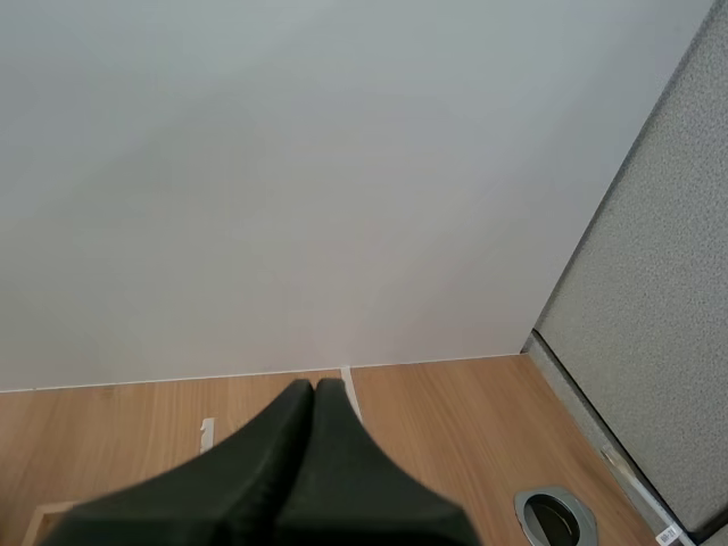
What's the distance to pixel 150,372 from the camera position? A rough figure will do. 0.50m
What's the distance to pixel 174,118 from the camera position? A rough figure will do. 0.33m
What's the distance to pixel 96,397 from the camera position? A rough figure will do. 0.49m
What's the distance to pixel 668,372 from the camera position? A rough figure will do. 0.42m
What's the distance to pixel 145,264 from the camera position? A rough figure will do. 0.41m
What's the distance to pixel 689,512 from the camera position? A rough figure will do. 0.41m
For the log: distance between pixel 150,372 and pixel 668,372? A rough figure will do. 0.55m
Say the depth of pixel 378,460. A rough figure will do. 0.07m
